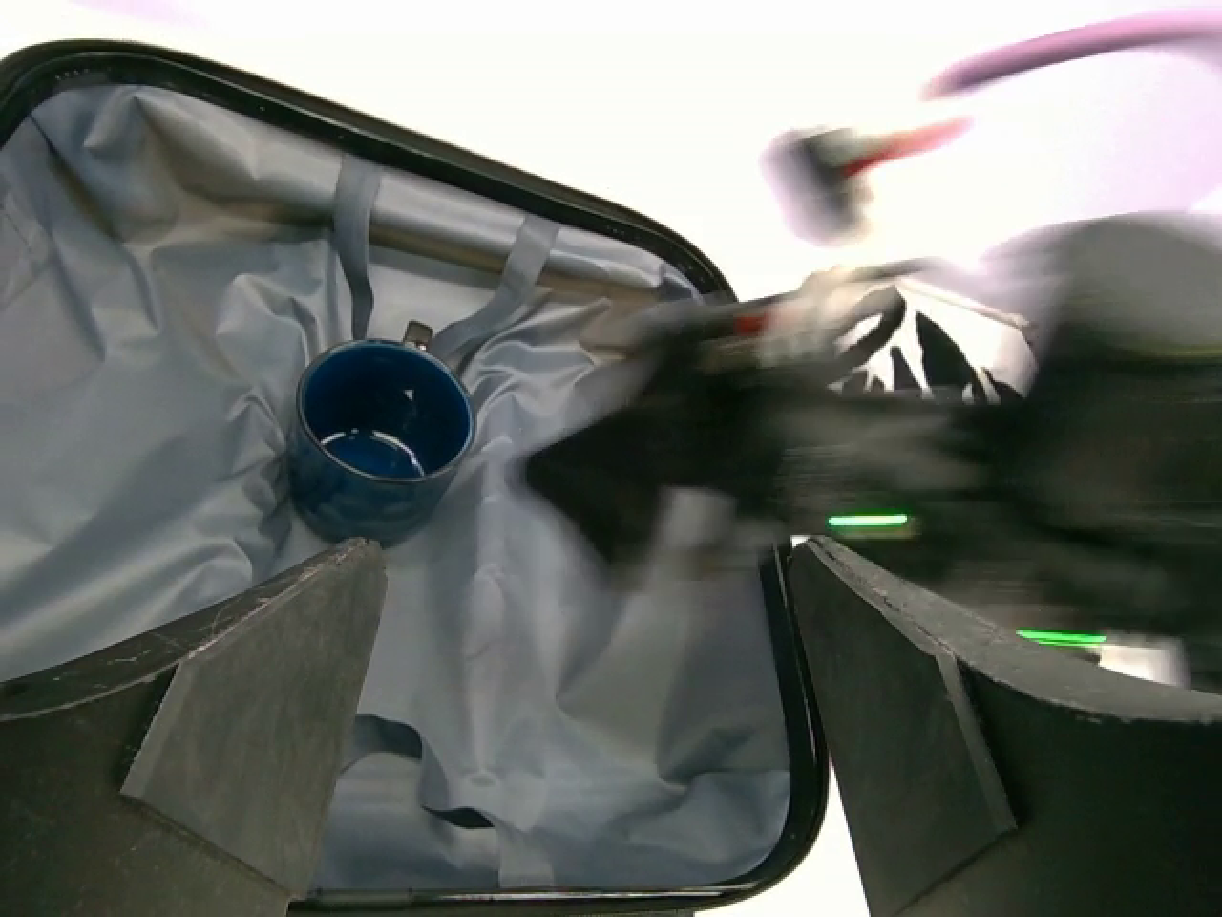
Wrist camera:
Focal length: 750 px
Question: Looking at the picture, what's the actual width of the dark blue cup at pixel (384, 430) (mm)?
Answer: 99

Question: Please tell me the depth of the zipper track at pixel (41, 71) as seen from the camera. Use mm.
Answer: 368

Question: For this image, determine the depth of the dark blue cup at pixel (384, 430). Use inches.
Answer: 17.5

